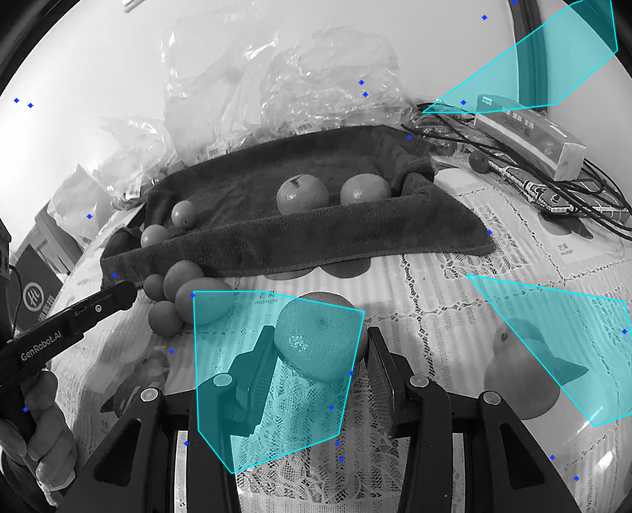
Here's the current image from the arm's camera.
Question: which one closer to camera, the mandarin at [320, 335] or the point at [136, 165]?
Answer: mandarin at [320, 335]

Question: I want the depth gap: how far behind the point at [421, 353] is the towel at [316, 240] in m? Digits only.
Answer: 0.054

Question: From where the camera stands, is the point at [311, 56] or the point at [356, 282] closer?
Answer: point at [356, 282]

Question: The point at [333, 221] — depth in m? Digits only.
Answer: 0.165

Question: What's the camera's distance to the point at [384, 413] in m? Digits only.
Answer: 0.068

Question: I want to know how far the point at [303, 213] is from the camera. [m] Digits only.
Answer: 0.167

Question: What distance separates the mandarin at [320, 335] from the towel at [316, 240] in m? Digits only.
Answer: 0.085

